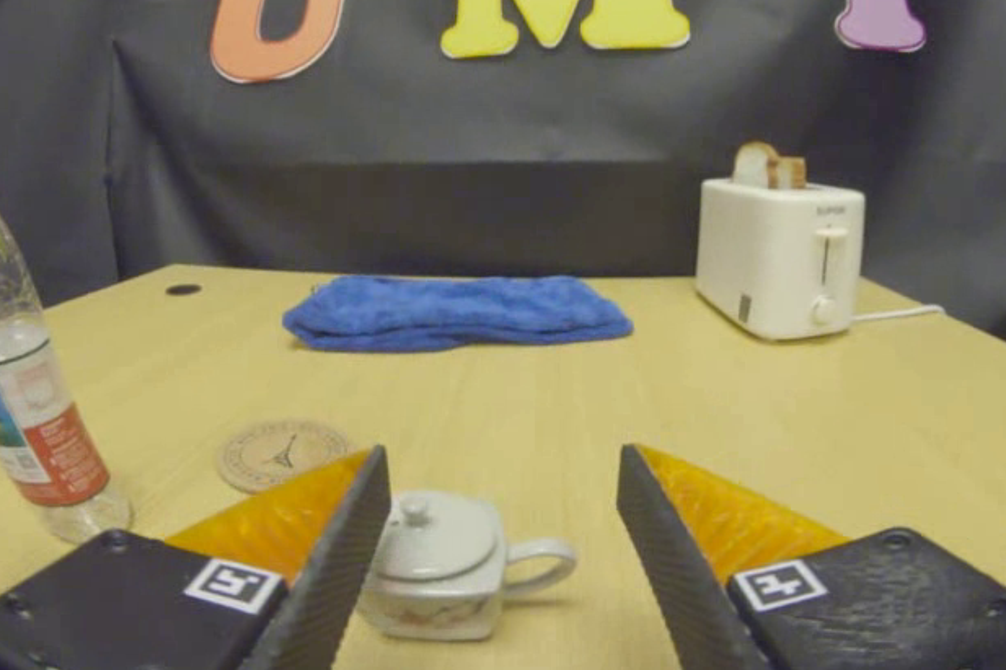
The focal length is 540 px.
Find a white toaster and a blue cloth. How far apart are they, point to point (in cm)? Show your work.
White toaster: pixel (783, 229), depth ≈ 47.0 cm
Blue cloth: pixel (369, 313), depth ≈ 56.6 cm
Difference across the image ≈ 42.7 cm
Depth difference = 56.6 - 47.0 = 9.6 cm
Distance = √(difference across the image² + depth difference²) = √(42.7² + 9.6²) = 43.8 cm
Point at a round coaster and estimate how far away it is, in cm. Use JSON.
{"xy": [282, 449], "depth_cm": 31.3}
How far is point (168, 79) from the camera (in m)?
0.783
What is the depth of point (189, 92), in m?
0.795
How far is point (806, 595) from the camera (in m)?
0.060
